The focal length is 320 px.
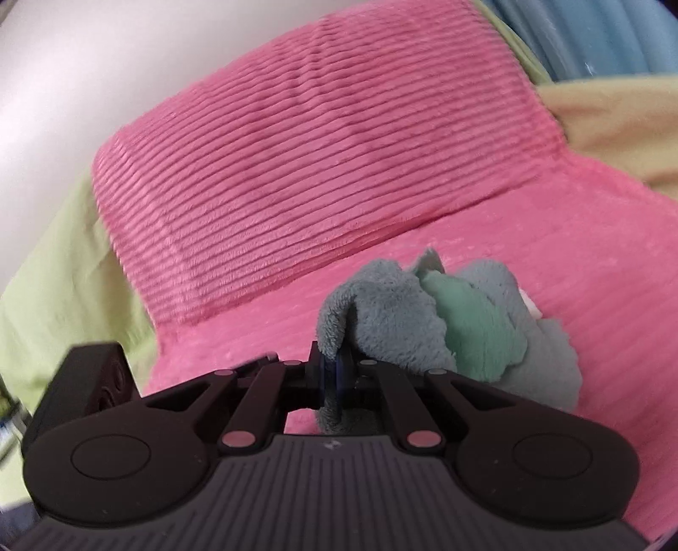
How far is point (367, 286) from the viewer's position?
0.386ft

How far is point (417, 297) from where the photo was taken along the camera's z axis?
11.8 cm

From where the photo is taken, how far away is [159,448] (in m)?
0.048

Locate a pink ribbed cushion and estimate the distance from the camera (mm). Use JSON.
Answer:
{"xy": [318, 161], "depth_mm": 455}

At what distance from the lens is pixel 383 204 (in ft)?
1.522

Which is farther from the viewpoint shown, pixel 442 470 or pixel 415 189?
pixel 415 189

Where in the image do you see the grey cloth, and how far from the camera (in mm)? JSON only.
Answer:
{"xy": [390, 321], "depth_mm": 114}

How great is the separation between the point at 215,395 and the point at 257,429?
0.064ft

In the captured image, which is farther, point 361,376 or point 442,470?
point 361,376

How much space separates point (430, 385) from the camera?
0.084 m

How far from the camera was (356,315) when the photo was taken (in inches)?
4.57

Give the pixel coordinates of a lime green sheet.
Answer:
(55, 271)

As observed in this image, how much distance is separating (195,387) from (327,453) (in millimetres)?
46

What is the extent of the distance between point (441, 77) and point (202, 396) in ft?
1.859

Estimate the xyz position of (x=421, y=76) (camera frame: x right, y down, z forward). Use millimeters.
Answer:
(133, -352, 438)

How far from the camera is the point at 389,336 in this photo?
0.369ft

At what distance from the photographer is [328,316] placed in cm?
11.6

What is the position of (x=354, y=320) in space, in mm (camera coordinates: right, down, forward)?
(4, 13, 116)

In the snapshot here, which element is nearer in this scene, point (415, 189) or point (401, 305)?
point (401, 305)

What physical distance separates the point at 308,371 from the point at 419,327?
0.043 meters
